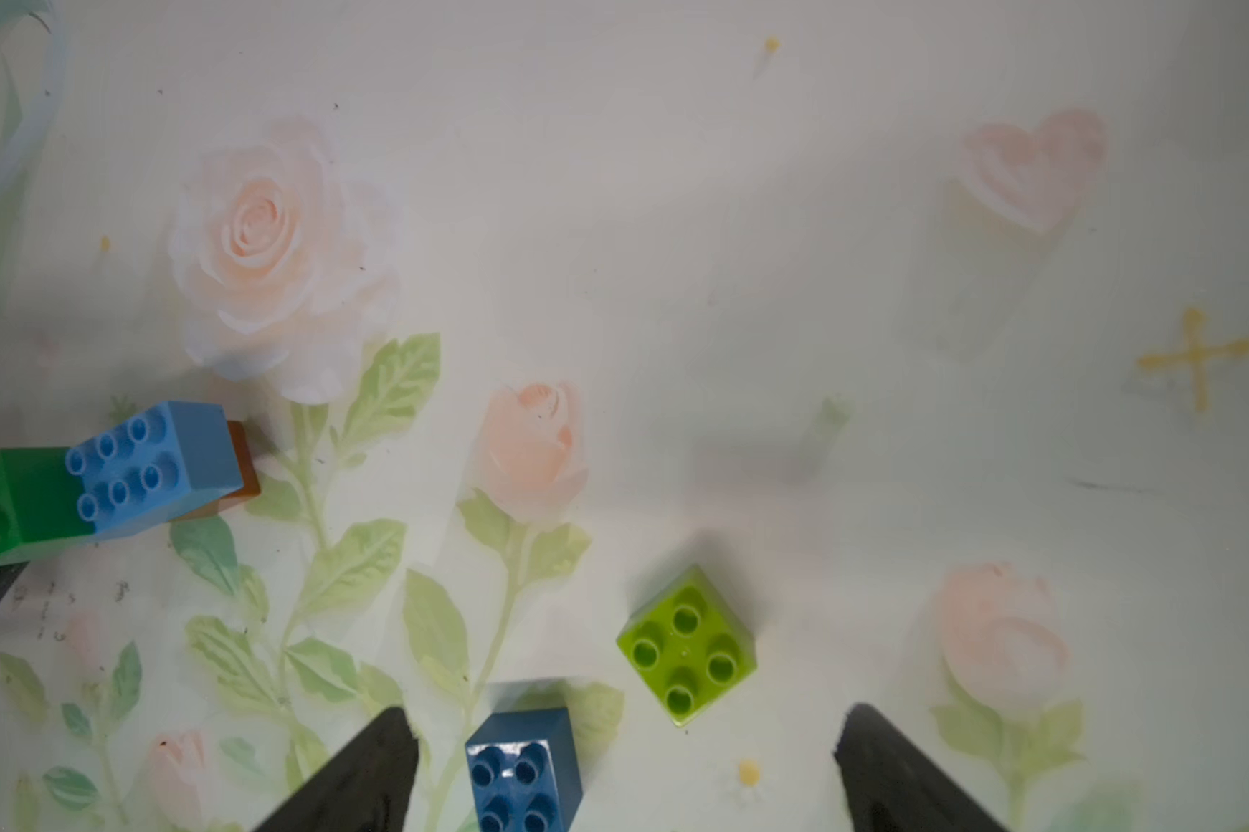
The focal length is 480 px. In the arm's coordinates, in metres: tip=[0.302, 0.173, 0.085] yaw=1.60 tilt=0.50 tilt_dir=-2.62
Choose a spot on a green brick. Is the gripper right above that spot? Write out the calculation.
Green brick: at (683, 640)
Going straight down, the gripper lands at: (676, 616)
Error right in the image ≈ 0.003 m
Error up in the image ≈ -0.007 m
Image right, in the arm's axes = (cos(yaw), sin(yaw)) = (cos(1.60), sin(1.60)) = (-0.029, 1.000)
Image up, in the arm's axes = (-sin(yaw), cos(yaw)) = (-1.000, -0.029)
Move = error right · image right + error up · image up = 0.003 · (-0.029, 1.000) + (-0.007) · (-1.000, -0.029) = (0.007, 0.003) m
Goal = tip + move = (0.302, 0.173) + (0.007, 0.003) = (0.309, 0.176) m
Length of the move = √(0.007² + 0.003²) = 0.008 m
Lined up (within 0.02 m)? 0.008 < 0.02, so yes
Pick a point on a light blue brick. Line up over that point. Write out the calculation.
Light blue brick: at (158, 467)
Going straight down, the gripper lands at: (676, 616)
Error right in the image ≈ -0.179 m
Error up in the image ≈ 0.042 m
Image right, in the arm's axes = (cos(yaw), sin(yaw)) = (cos(1.60), sin(1.60)) = (-0.029, 1.000)
Image up, in the arm's axes = (-sin(yaw), cos(yaw)) = (-1.000, -0.029)
Move = error right · image right + error up · image up = -0.179 · (-0.029, 1.000) + 0.042 · (-1.000, -0.029) = (-0.037, -0.180) m
Goal = tip + move = (0.302, 0.173) + (-0.037, -0.180) = (0.265, -0.007) m
Length of the move = √((-0.037)² + (-0.180)²) = 0.184 m
Already lined up (within 0.02 m)? 0.184 ≥ 0.02, so no
